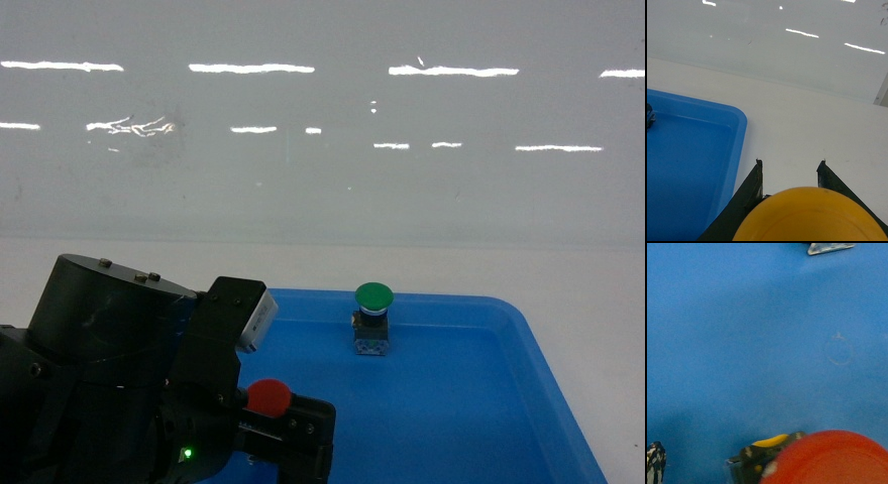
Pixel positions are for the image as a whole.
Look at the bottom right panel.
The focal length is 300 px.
Of the two, the spot at (794, 283) and the spot at (704, 450), the one nearest the camera is the spot at (704, 450).
Of the two, the spot at (658, 408) and the spot at (799, 260), the one nearest the camera is the spot at (658, 408).
The camera is separated from the spot at (782, 281) by 0.17 meters.
The depth of the spot at (731, 301) is 0.15 meters.
The spot at (812, 265) sits 0.17 meters from the camera.
In the real scene, the spot at (704, 450) and the spot at (658, 408) are separated by 0.03 meters, point to point.
